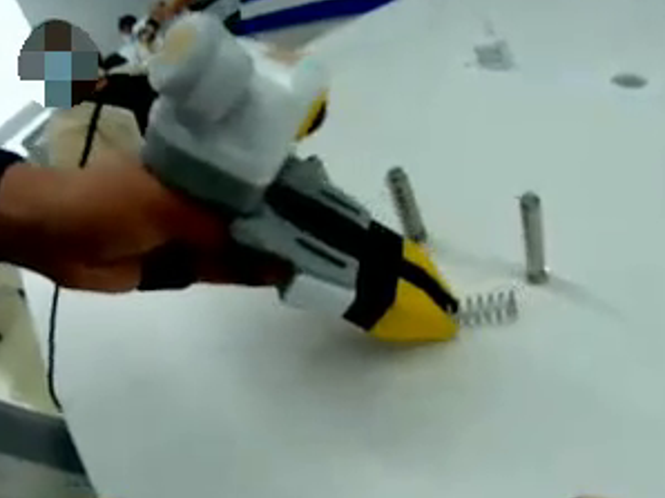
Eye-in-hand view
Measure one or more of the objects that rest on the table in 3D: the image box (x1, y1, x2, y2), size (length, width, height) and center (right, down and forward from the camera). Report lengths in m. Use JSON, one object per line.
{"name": "metal cylinder", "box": [520, 192, 549, 284], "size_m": [0.013, 0.010, 0.055], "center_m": [0.112, -0.005, 0.245]}

